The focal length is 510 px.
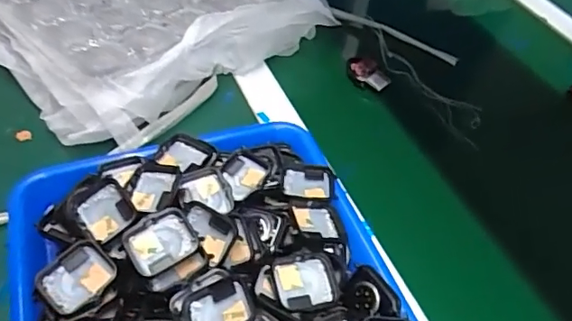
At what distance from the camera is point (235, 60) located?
539 millimetres

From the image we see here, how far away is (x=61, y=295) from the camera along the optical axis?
320 mm

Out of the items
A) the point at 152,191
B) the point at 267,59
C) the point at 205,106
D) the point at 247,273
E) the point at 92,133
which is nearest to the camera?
the point at 247,273

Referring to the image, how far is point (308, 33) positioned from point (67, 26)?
264 mm

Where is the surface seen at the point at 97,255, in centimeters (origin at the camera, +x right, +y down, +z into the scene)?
(-12.3, 6.2, 33.6)

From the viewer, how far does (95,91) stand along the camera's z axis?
0.441 meters

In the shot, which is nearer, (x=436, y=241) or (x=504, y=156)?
(x=436, y=241)

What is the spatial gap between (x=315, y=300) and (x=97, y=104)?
248 mm

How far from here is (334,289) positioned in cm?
34.3

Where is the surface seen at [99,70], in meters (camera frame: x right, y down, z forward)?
(-0.164, -0.079, 0.451)

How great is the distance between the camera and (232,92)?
54.0cm

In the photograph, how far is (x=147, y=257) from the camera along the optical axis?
0.332 m

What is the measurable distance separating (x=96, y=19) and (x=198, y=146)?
19.2cm

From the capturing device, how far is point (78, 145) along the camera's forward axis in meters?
0.451

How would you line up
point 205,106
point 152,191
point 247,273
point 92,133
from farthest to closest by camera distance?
point 205,106, point 92,133, point 152,191, point 247,273

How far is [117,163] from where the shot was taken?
395mm

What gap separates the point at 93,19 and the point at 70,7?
0.123 feet

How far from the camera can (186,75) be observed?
500mm

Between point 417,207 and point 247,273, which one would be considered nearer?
point 247,273

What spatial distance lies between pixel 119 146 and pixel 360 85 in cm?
25.9

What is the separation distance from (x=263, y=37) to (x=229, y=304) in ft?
1.025

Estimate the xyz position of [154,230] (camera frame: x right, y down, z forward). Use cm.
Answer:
(-8.8, 4.7, 34.2)

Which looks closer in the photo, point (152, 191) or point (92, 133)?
point (152, 191)
